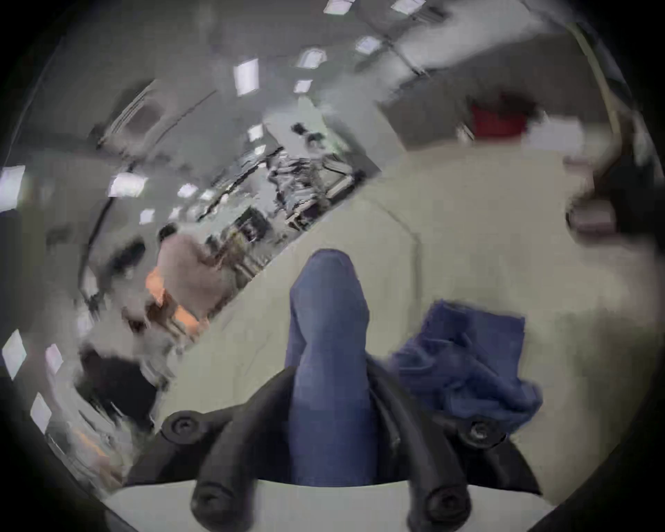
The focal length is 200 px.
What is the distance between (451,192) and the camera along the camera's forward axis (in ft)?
1.180

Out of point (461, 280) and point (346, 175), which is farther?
point (346, 175)

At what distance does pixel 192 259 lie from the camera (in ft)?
3.877

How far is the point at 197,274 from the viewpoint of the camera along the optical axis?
1.178m

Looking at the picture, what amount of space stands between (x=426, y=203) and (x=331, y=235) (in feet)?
1.019

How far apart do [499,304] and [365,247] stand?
294mm

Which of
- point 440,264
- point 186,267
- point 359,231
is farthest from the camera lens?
point 186,267

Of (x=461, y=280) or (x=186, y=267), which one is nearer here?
(x=461, y=280)

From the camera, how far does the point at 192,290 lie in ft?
3.778

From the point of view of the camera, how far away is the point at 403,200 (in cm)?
47.7

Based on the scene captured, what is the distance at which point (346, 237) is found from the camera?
519mm

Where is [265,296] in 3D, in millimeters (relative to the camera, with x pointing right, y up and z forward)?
(-207, -94, 582)

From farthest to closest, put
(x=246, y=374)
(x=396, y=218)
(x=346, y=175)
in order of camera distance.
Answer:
(x=346, y=175) → (x=396, y=218) → (x=246, y=374)

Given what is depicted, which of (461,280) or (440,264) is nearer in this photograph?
(461,280)

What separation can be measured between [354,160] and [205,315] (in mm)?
3358

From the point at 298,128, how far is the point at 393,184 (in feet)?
8.861

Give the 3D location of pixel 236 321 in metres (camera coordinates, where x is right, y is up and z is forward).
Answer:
(-0.324, -0.186, 0.595)

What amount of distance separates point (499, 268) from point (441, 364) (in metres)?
0.143

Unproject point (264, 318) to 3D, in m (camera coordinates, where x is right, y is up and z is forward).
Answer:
(-0.175, -0.131, 0.471)

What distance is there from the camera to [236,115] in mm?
4816

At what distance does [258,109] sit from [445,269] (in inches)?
260.03

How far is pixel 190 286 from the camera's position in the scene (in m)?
1.142

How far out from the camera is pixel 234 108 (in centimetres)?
457.0
